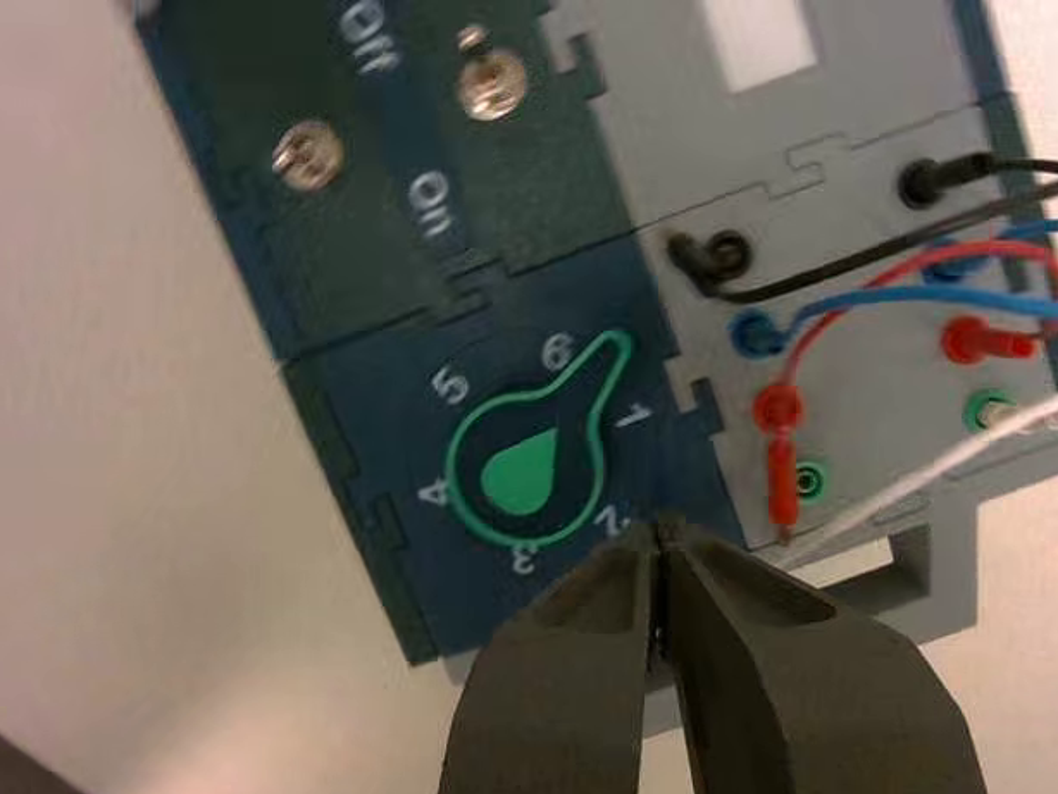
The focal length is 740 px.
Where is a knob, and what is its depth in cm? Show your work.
Pixel: (533, 459)
Endpoints: (464, 418), (604, 446)
Size in pixels = √((604 - 464)² + (446 - 418)²) = 143 px
True size ≈ 3.7 cm
Depth = focal length × true size / size in pixels = 740 × 3.7 / 143 = 19.1 cm
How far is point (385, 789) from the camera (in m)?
0.33
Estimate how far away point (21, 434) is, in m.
0.30
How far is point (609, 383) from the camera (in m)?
0.19
